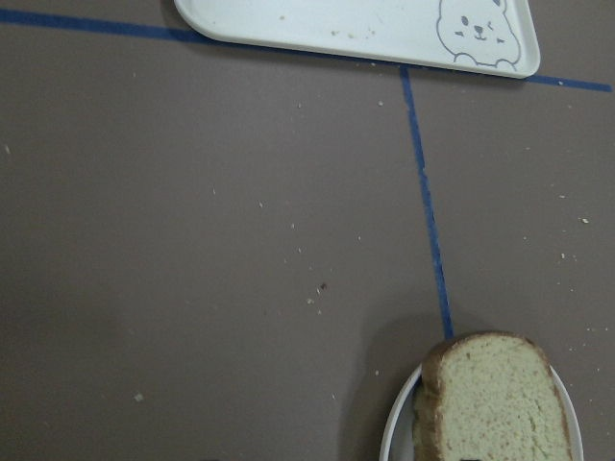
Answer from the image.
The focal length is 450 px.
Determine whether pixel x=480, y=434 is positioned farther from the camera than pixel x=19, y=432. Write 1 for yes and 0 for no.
1
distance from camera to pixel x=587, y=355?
About 44.0 centimetres.
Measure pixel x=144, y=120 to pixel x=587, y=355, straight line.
About 45.6 centimetres.
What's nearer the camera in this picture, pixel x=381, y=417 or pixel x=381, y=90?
Pixel x=381, y=417.
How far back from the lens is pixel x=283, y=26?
About 35.5 centimetres.
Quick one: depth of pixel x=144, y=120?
About 29.9 centimetres.
